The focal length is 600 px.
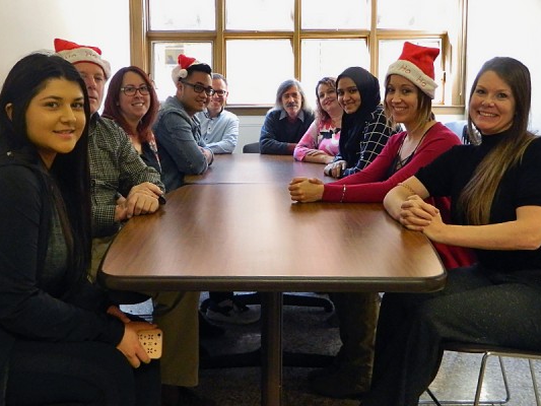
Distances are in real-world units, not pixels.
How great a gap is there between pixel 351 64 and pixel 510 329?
15.0 ft

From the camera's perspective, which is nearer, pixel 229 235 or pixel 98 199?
pixel 229 235

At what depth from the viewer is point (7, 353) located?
117cm

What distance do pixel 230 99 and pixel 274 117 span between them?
1.53 metres

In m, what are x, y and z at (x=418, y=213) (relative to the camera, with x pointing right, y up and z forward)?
(0.39, -0.03, 1.57)

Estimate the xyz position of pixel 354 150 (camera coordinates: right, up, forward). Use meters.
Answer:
(0.40, 0.25, 2.83)

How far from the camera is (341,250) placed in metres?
1.33

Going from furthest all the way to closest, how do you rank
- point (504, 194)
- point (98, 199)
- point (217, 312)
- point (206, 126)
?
point (206, 126) → point (217, 312) → point (98, 199) → point (504, 194)

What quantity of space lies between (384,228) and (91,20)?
288 centimetres

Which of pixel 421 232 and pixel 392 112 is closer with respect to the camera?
pixel 421 232

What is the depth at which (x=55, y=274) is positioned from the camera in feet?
4.44

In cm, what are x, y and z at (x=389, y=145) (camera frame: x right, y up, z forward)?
(46, 22, 232)

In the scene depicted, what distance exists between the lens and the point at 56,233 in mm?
1351

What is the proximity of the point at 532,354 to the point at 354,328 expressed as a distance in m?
0.78

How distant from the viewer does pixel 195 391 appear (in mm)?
2215

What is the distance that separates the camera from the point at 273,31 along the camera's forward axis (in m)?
5.62

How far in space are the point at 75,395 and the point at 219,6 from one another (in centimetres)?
489

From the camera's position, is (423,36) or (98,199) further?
(423,36)

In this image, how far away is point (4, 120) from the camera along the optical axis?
1.31 meters

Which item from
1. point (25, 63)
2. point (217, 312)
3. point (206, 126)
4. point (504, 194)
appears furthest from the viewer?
point (206, 126)

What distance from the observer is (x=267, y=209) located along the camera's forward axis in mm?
1845

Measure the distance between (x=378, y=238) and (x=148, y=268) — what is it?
0.57 m

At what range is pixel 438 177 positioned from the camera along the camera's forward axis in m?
1.84
